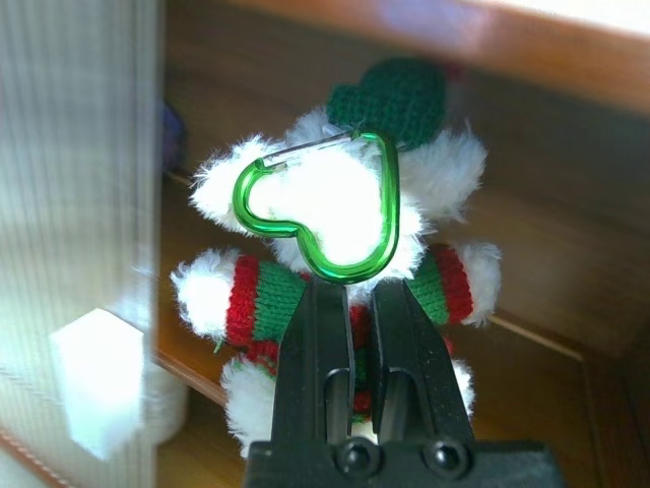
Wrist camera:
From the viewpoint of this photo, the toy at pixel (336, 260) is 0.10 m away.
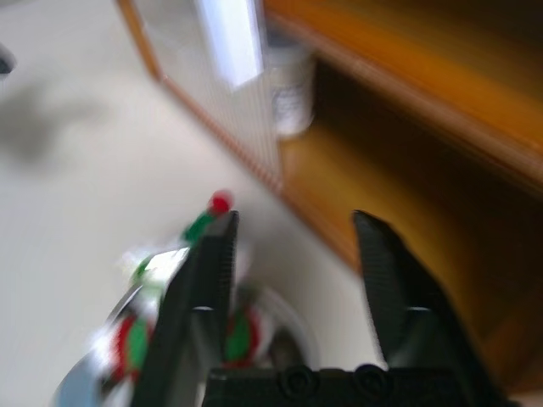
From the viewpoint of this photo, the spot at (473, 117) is 0.11 m away.
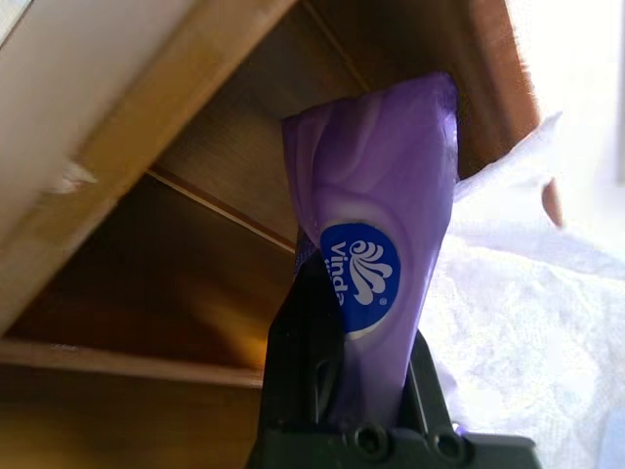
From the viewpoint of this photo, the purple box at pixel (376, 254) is 0.07 m away.
